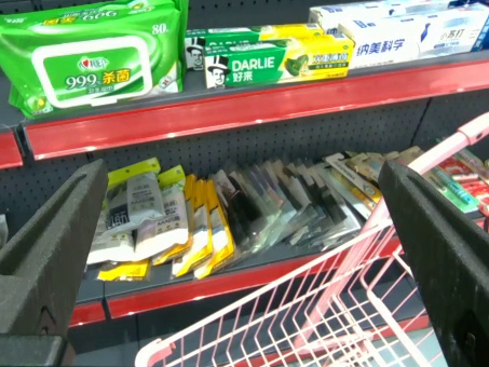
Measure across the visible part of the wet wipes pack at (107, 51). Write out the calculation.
Real size ≈ 18.7 cm
Edge pixels: (3, 68), (184, 40)
Size in pixels = √((184 - 3)² + (68 - 40)²) = 183 px
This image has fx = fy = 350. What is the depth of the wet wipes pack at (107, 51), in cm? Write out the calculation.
Distance from the camera = focal length · real size / size in pixels = 350 · 18.7 / 183 = 35.8 cm
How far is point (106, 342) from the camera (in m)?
0.971
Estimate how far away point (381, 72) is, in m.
0.458
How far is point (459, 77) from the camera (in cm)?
48.5
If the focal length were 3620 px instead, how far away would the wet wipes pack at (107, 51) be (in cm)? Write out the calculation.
Distance from the camera = focal length · real size / size in pixels = 3620 · 18.7 / 183 = 369.9 cm
